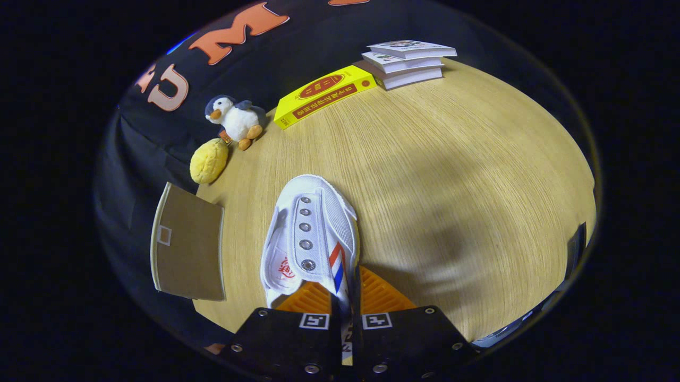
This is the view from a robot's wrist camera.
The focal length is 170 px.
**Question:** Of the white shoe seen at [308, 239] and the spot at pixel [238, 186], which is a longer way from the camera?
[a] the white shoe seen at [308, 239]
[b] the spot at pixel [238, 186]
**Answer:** [b]

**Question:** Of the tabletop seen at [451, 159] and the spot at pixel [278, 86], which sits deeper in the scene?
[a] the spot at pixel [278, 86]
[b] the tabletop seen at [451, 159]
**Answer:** [a]

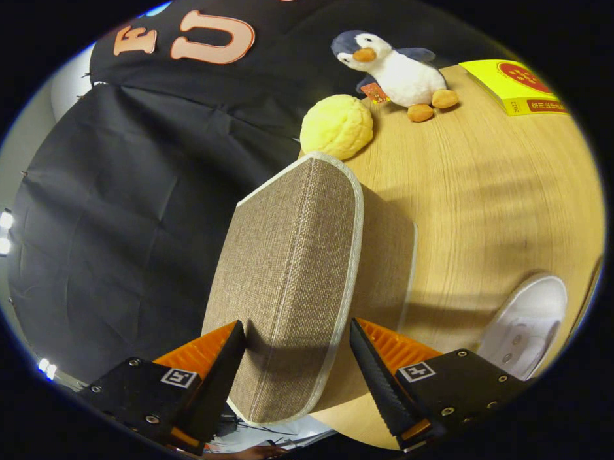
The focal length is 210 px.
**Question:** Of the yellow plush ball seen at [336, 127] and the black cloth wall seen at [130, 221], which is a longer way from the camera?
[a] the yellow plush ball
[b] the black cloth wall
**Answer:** [b]

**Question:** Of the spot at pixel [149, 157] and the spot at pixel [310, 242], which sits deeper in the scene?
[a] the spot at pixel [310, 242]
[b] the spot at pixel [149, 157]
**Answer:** [b]

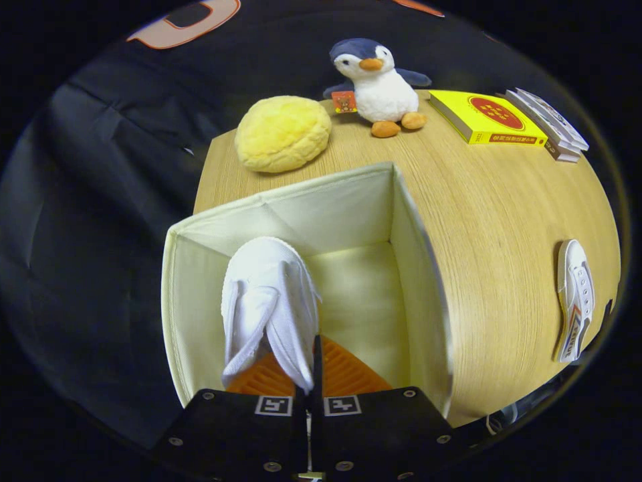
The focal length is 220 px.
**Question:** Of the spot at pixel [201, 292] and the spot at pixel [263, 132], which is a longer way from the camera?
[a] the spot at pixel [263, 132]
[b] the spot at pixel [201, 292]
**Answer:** [a]

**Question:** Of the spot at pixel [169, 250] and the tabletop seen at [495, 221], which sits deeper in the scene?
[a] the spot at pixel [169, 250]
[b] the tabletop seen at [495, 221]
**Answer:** [b]

